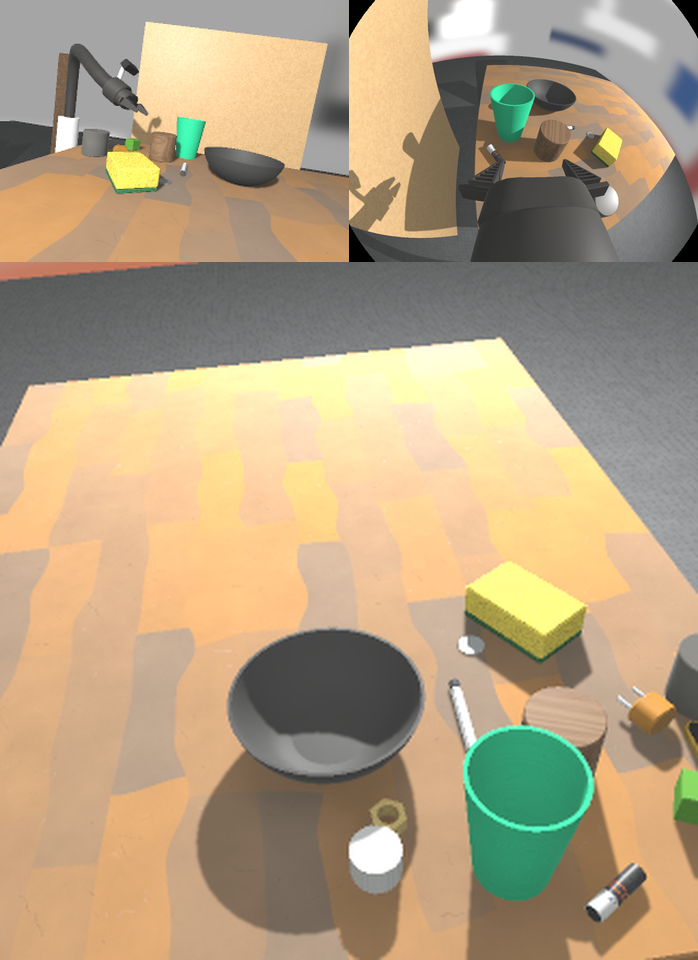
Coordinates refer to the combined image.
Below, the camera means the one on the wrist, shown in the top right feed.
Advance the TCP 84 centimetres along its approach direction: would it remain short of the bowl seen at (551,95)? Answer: No.
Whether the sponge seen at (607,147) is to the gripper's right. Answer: Yes.
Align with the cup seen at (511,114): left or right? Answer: Left.
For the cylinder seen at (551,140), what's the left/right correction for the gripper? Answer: Right by 3.6 centimetres.
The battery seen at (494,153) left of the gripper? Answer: Yes.
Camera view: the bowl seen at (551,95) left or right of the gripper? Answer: Right.
